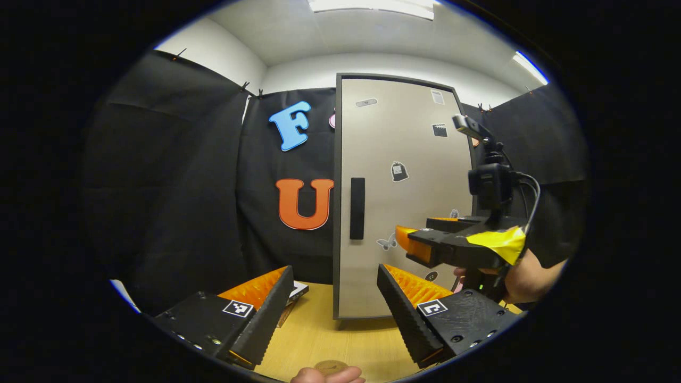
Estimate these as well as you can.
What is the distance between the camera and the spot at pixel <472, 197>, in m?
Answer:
0.360
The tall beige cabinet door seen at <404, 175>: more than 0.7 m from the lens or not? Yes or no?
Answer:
no
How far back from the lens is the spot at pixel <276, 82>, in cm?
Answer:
93.4
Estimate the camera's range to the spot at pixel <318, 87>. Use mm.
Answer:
924
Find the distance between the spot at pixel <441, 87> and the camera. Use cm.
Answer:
36.2
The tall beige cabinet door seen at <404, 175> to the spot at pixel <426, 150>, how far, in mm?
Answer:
98
